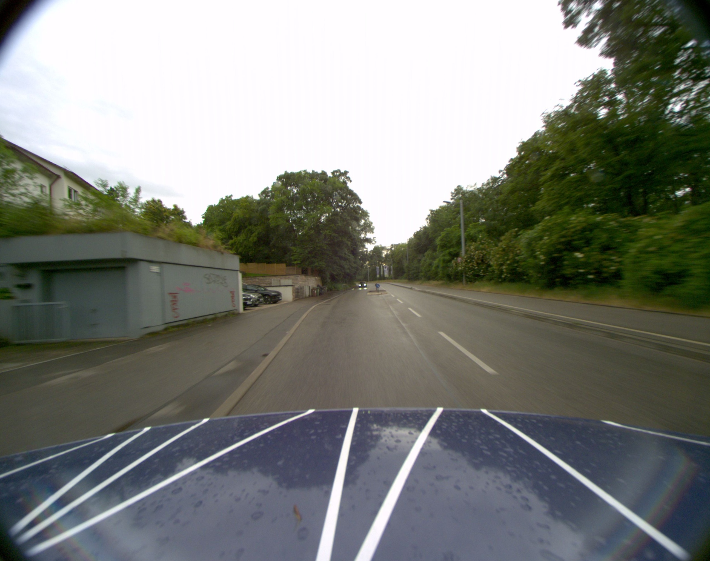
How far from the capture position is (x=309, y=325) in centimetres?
990

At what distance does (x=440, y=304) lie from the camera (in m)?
12.2

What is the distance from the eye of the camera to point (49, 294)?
24.6 feet

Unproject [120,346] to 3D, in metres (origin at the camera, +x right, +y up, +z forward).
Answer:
(-6.54, -1.76, 6.91)

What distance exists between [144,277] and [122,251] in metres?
0.91

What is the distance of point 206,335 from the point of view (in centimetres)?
825

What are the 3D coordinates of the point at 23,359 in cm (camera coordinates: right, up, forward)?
(-798, -182, 598)

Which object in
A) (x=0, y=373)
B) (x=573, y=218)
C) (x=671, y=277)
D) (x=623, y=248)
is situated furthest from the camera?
(x=573, y=218)

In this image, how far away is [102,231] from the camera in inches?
279

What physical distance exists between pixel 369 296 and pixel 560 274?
39.9 feet

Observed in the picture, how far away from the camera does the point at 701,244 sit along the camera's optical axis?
6706mm

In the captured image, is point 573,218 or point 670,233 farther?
point 573,218

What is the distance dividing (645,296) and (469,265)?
615 inches

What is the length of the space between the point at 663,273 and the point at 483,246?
15880mm

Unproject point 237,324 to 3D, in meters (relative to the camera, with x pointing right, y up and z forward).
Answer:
(-4.93, -1.69, 10.32)

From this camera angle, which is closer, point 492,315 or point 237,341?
point 237,341

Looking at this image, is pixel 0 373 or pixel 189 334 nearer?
pixel 0 373

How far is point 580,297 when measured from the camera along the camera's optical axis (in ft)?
33.2

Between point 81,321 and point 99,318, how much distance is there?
0.57m

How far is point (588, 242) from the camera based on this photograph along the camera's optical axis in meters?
13.0

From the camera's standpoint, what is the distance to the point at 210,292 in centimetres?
1050

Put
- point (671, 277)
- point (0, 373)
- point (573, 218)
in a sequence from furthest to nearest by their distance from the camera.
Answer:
point (573, 218) > point (671, 277) > point (0, 373)

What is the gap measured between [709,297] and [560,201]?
13.5 meters
